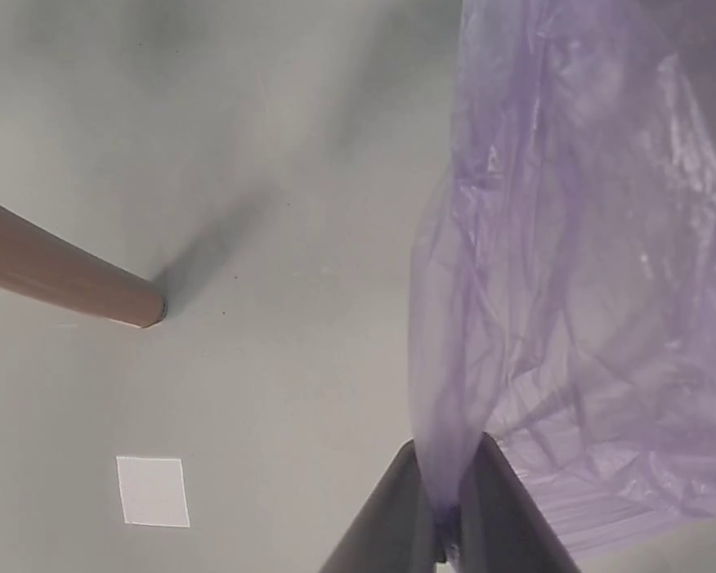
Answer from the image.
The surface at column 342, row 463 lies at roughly 253 mm from the camera.
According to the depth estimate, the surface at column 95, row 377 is 265 mm from the camera.
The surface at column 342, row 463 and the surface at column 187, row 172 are 213 mm apart.
